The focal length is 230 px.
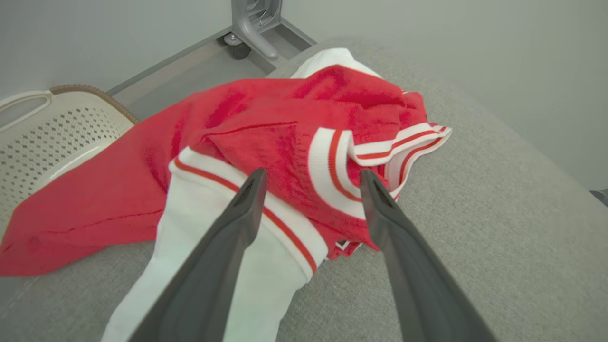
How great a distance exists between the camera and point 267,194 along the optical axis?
130 mm

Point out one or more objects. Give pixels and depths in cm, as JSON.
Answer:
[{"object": "garment", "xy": [285, 133], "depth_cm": 11.0}, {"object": "wheeled metal frame leg", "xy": [249, 28], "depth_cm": 66.6}, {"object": "cream perforated laundry basket", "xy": [52, 133], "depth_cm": 43.3}]

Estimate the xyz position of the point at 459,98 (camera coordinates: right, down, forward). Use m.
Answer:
(0.190, -0.079, 0.278)

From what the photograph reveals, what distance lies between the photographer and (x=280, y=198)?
0.124m

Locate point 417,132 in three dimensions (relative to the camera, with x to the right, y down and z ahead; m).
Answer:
(0.093, -0.025, 0.188)

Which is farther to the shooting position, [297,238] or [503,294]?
[503,294]

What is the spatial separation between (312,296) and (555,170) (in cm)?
33.5

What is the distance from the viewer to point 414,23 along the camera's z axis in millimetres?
517

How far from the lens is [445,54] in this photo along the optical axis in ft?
1.699

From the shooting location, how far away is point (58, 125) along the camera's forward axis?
1.414 ft

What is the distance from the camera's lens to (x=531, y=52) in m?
0.422

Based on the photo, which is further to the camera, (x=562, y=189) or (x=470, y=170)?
(x=562, y=189)

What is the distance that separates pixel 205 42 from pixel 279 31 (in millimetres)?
273

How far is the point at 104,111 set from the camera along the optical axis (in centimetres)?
45.7

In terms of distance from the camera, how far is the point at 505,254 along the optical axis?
0.615 feet

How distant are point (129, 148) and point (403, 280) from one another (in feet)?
0.630

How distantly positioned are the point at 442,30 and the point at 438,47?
3.5 cm

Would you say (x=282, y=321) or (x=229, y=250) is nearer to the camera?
(x=229, y=250)
